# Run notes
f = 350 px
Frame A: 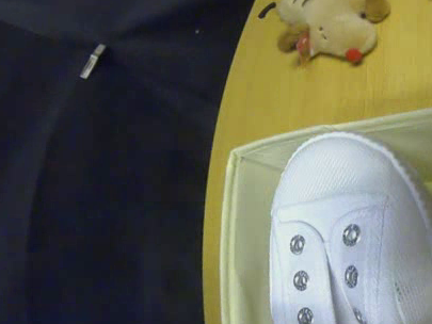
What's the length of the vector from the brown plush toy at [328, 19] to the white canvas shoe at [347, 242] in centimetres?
38.7 cm
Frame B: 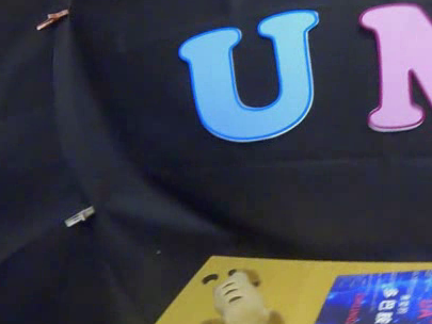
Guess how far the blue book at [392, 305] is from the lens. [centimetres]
49.2 cm
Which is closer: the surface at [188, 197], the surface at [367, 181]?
The surface at [367, 181]
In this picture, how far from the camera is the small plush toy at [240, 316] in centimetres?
60.4 cm
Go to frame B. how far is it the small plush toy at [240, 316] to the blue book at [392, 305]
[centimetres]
28.5 cm
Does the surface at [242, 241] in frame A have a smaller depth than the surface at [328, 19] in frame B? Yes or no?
Yes
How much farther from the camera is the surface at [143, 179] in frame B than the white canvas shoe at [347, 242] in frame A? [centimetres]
98.1 cm
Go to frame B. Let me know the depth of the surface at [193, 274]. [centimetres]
112.2 cm
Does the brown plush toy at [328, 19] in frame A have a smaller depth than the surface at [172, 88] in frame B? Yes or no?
Yes
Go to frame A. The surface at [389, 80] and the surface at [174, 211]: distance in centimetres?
70.1 cm
